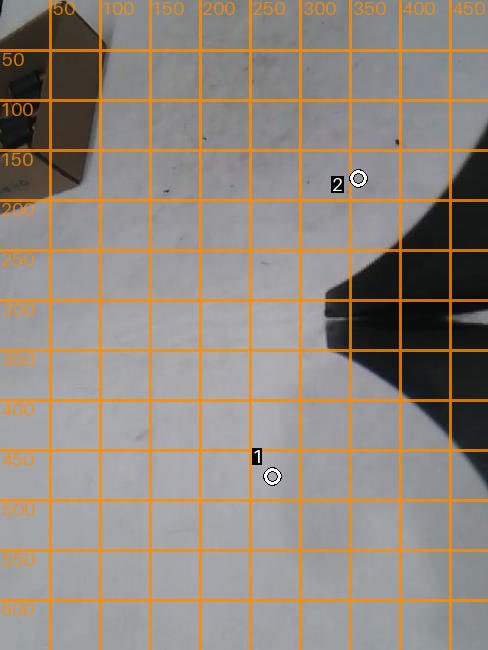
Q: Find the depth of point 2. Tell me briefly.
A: Roughly 10.0 inches.
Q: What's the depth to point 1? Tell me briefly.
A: The camera is 8.9 inches from point 1.
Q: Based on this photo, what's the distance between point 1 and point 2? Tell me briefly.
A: About 6.0 inches, straight-line.
